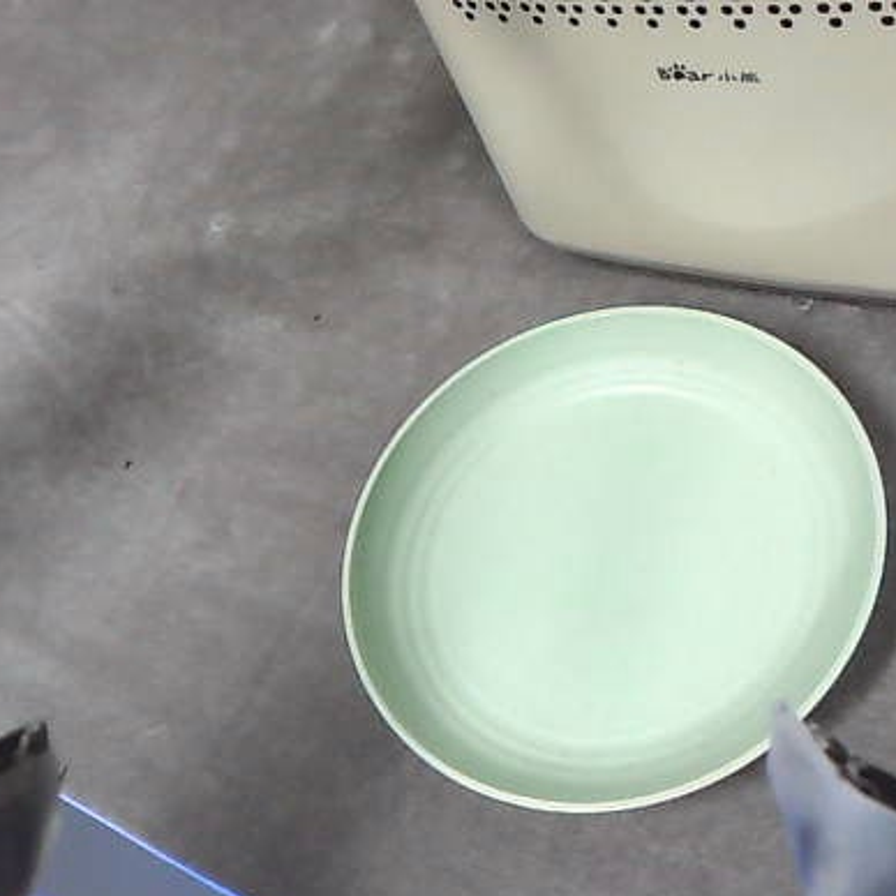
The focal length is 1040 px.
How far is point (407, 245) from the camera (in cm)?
50.5
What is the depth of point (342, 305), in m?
0.506
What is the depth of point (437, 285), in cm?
48.6
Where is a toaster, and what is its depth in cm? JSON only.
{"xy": [885, 148], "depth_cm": 31.1}
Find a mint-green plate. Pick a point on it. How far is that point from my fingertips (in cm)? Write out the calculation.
Where the fingertips would meet: pixel (424, 751), depth ≈ 13.4 cm
Mint-green plate: pixel (615, 548), depth ≈ 38.8 cm
Forward = object depth - fingertip depth = 38.8 - 13.4 = 25.4 cm
Right of the fingertips ≈ 7.1 cm
Down from the fingertips ≈ -2.7 cm
Straight-line distance = sqrt(forward^2 + right^2 + down^2) = sqrt(25.4^2 + 7.1^2 + (-2.7)^2) = 26.5 cm
